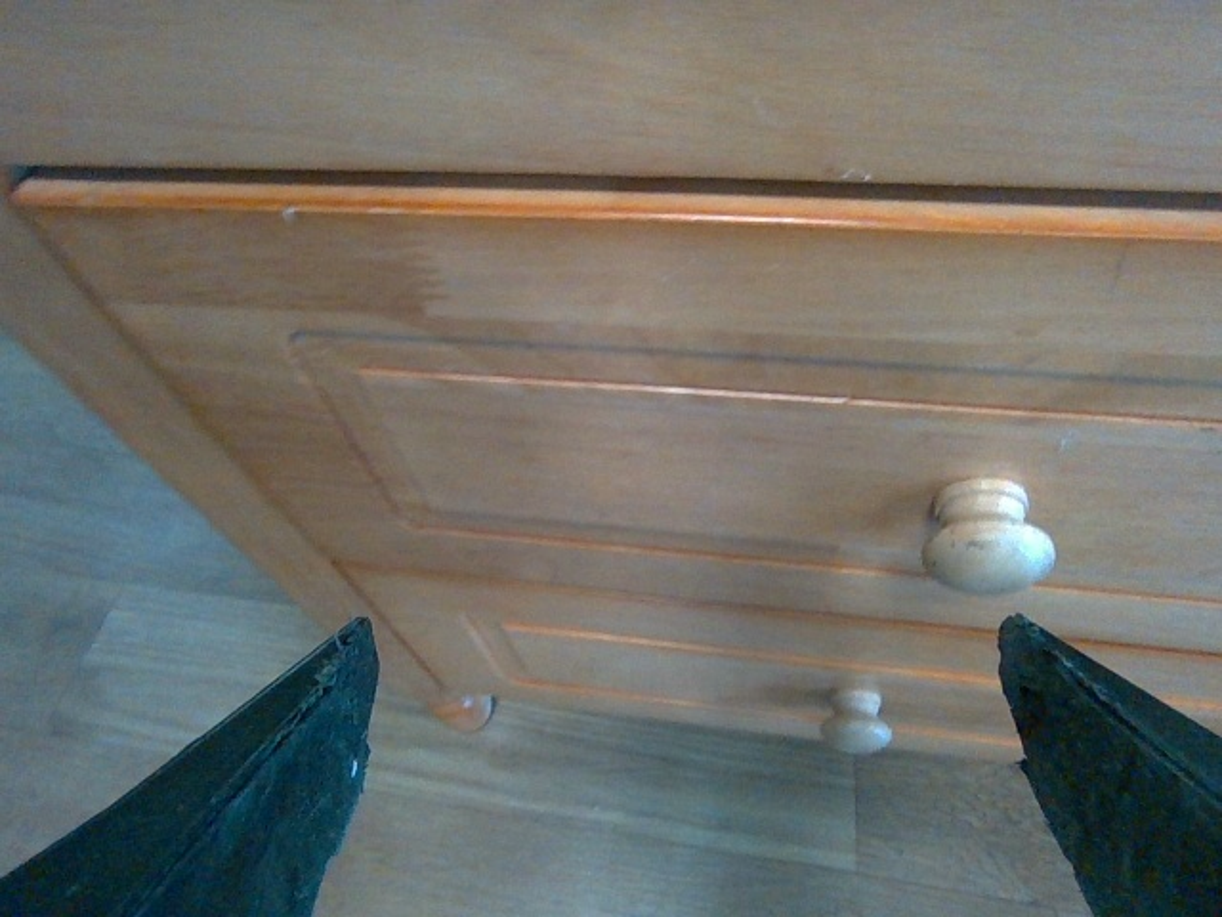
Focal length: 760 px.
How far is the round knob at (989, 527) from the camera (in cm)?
15.5
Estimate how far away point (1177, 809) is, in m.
0.070
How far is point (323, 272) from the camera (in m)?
0.137
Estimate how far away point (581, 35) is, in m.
0.096
